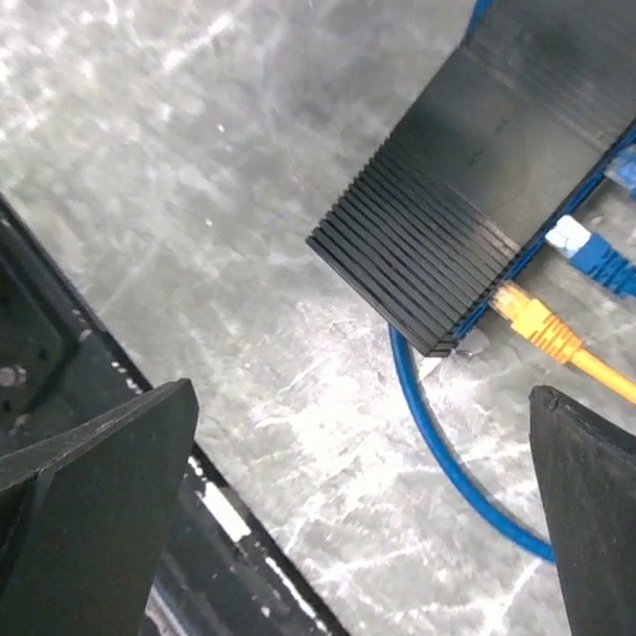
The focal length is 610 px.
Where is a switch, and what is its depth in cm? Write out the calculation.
Pixel: (505, 157)
Edges: (439, 70), (580, 196)
Span in the image = √((580 - 439)² + (196 - 70)²) = 189 px
Actual span ≈ 6.6 cm
Distance from the camera = focal length × actual span / span in the image = 610 × 6.6 / 189 = 21.3 cm
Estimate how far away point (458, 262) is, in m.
0.210
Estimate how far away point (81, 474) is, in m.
0.095
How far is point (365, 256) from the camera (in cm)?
22.4
